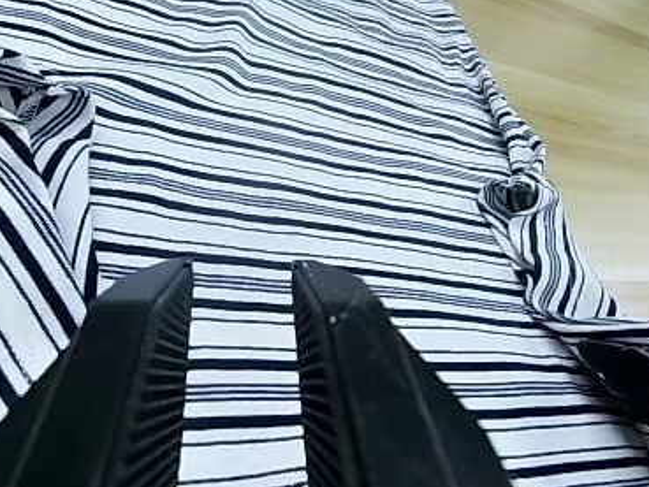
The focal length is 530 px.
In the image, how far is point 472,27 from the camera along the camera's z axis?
390 mm

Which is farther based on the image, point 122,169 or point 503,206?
point 503,206

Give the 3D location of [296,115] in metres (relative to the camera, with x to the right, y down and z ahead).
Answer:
(-0.013, -0.058, 0.241)

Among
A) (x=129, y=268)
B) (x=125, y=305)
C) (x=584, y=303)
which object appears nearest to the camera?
(x=125, y=305)

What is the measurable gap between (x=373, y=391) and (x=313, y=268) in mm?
28

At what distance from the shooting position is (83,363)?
63mm

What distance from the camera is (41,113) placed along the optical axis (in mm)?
158

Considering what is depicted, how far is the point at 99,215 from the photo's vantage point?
0.159 metres

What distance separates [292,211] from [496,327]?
9.6 centimetres

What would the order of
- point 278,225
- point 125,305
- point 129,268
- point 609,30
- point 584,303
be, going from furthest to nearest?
point 609,30 → point 584,303 → point 278,225 → point 129,268 → point 125,305

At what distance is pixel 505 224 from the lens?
0.272 meters

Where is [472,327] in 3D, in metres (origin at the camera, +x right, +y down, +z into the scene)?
(0.058, 0.033, 0.219)

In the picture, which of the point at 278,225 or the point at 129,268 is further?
the point at 278,225

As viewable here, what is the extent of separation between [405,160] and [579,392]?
0.124 metres

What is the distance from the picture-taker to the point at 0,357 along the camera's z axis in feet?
0.390

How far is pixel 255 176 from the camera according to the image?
0.208 metres

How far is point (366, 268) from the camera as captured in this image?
0.688 feet

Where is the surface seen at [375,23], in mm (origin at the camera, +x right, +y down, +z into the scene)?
(29, -131, 323)

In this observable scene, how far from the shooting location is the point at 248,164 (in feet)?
0.687

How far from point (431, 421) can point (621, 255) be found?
0.302m

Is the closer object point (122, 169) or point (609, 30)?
point (122, 169)

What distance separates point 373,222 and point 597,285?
12.0 centimetres

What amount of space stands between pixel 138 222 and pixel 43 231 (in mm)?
33
